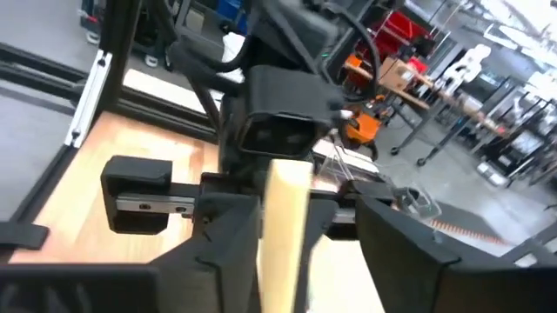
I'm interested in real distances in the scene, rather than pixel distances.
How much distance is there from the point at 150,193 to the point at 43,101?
0.417 meters

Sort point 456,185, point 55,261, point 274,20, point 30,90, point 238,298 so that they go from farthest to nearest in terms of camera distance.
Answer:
point 456,185 → point 30,90 → point 55,261 → point 274,20 → point 238,298

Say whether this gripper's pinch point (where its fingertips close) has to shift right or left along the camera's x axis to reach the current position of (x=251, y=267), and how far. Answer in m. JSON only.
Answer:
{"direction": "left", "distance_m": 0.020}

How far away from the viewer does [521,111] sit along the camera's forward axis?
4.286 metres

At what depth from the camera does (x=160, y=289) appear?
36 mm

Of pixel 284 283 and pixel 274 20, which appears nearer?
pixel 284 283

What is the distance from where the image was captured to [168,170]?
159 millimetres

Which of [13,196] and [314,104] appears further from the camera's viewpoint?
[13,196]

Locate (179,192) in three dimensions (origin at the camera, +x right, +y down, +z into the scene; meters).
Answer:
(-0.058, 0.020, 0.163)

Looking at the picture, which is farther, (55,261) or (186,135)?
(186,135)

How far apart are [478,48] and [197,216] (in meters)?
3.859

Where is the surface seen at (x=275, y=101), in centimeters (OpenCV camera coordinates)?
(-0.2, -2.9, 14.4)

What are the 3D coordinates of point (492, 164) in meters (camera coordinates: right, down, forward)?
(3.520, 0.117, 4.623)

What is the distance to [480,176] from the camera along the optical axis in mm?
4729

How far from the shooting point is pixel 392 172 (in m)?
3.224

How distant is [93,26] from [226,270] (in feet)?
8.590

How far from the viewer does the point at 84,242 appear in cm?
30.8

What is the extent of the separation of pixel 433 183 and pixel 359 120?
56.73 inches

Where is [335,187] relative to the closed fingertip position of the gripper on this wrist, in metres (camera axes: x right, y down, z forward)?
(0.117, 0.049, 0.536)

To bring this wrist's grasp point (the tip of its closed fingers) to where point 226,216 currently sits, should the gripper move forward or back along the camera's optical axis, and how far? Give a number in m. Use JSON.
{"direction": "back", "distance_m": 0.025}

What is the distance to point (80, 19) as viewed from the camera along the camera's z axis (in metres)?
2.111

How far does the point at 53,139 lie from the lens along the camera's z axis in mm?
394

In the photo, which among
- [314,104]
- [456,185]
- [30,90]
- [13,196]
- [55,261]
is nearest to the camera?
[314,104]

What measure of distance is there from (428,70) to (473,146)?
6.265 feet

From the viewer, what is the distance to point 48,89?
437mm

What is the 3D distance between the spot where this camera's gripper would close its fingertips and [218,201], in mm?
57

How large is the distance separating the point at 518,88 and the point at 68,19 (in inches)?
224.26
